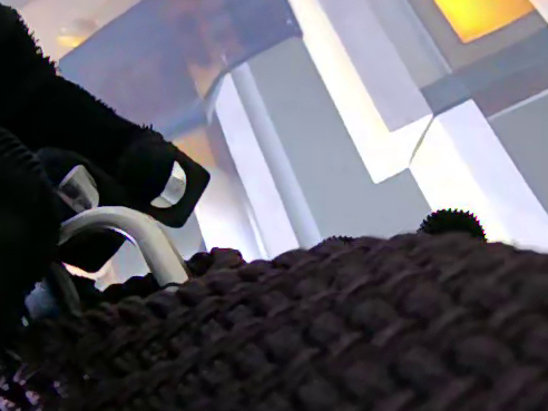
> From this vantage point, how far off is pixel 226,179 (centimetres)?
roughly 53.4 centimetres
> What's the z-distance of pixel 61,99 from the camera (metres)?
roughly 0.170 metres
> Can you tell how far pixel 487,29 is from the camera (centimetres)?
roughly 50.3 centimetres
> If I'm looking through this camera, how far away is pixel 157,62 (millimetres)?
roughly 623 millimetres
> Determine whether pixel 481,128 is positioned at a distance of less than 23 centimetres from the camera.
nope
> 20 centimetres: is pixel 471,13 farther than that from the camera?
yep
